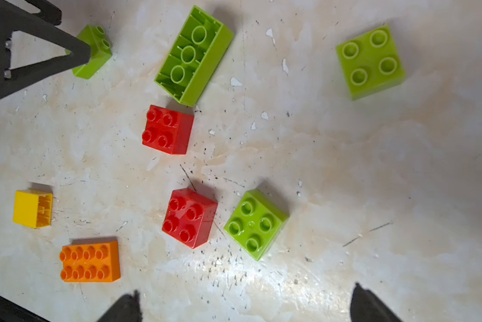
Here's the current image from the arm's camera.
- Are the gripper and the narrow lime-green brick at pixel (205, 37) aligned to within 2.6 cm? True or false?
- False.
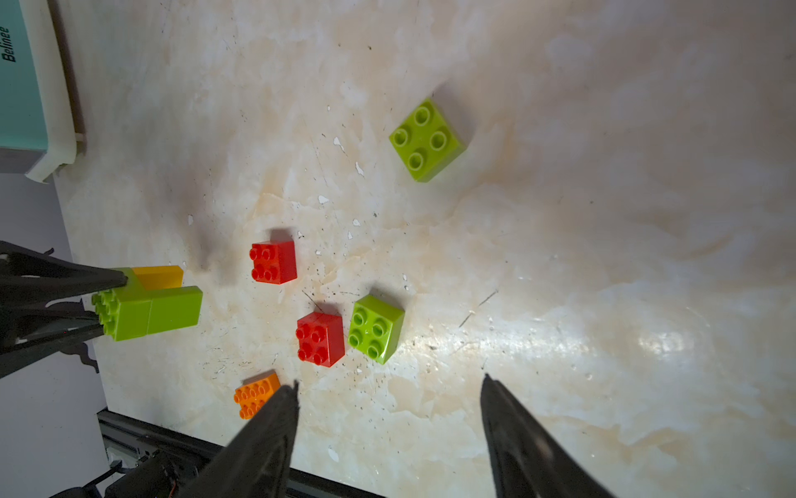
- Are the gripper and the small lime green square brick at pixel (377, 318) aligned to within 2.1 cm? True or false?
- False.
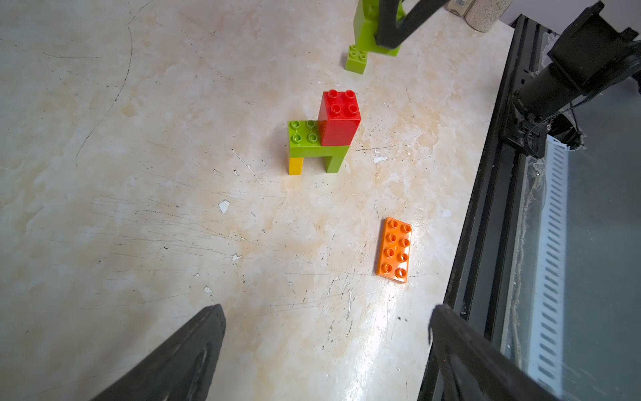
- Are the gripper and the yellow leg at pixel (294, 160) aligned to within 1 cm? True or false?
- False.
